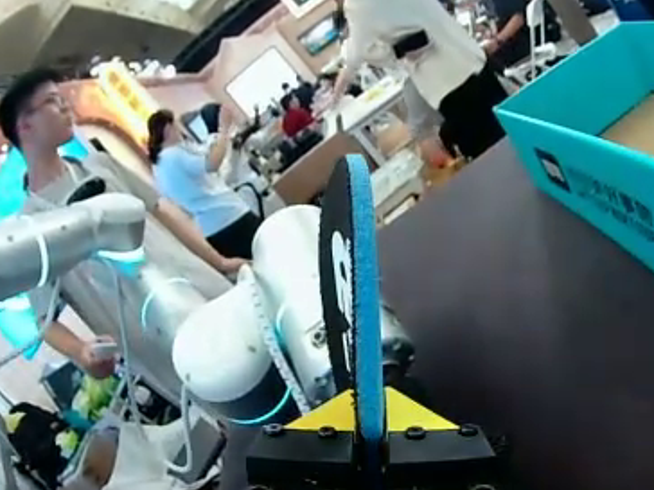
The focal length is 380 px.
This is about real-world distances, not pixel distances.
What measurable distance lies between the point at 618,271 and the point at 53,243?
2.266 feet

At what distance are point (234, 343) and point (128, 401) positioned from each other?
6.085 ft

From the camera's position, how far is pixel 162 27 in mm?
5699

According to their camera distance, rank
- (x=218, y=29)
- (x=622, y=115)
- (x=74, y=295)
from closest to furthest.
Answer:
(x=622, y=115)
(x=74, y=295)
(x=218, y=29)

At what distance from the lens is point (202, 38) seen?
6.67m

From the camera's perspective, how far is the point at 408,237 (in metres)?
0.67

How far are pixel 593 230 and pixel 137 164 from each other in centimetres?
479.7

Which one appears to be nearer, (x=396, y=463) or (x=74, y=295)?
(x=396, y=463)

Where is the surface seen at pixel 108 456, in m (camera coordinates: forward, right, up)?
(1.455, -1.139, -1.041)

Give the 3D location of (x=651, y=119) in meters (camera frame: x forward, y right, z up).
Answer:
(0.385, 0.473, 0.194)

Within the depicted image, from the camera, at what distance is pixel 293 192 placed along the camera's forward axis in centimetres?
258.5

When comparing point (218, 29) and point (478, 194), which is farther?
point (218, 29)

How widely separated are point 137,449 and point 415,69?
6.640 feet

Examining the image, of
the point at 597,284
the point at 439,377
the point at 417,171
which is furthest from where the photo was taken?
the point at 417,171

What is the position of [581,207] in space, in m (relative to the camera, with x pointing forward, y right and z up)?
(0.368, 0.294, 0.046)

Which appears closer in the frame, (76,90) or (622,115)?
(622,115)

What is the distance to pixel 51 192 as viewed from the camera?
816 mm

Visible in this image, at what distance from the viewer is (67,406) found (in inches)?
60.55

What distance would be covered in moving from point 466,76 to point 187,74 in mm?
7082

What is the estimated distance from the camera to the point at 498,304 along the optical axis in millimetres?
401

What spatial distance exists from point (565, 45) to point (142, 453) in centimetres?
440.8

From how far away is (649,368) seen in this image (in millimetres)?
212

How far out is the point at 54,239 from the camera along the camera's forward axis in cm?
43.0
